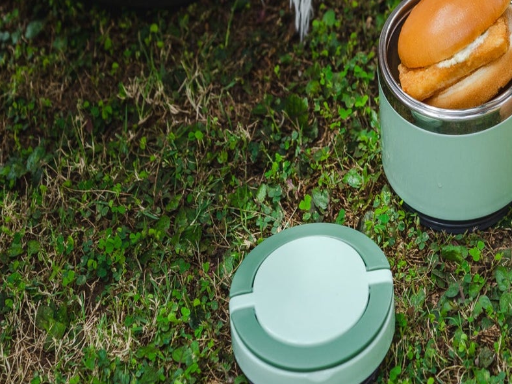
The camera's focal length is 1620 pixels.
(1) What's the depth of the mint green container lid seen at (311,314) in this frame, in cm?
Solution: around 101.4 centimeters
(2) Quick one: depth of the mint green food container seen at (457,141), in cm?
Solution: around 105.3 centimeters
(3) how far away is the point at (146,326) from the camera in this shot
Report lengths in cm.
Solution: around 108.7 centimeters
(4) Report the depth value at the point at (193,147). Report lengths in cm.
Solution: around 120.5 centimeters
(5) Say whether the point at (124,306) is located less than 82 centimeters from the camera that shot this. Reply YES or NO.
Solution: NO
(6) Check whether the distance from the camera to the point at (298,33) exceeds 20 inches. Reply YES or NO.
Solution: YES
